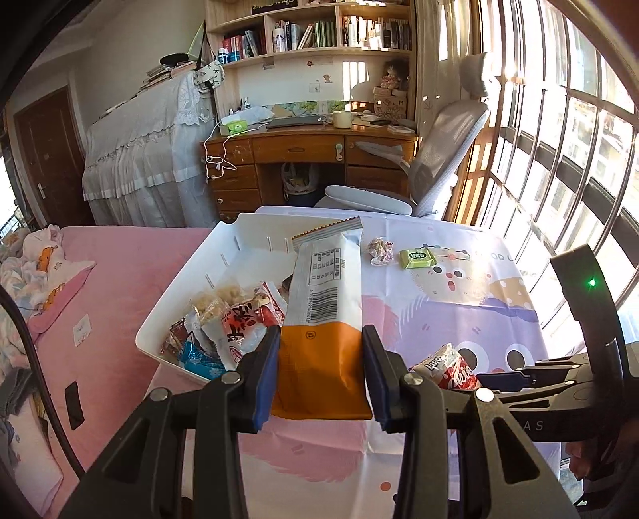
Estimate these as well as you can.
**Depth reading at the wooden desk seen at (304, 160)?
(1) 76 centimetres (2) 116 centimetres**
(2)

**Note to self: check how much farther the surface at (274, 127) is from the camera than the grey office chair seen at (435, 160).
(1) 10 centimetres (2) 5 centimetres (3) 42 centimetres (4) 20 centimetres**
(3)

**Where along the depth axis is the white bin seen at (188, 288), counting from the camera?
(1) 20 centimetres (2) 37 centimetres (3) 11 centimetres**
(2)

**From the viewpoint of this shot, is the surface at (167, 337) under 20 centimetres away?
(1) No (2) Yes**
(1)

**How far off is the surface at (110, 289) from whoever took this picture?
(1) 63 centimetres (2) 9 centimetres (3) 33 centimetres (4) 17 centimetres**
(1)

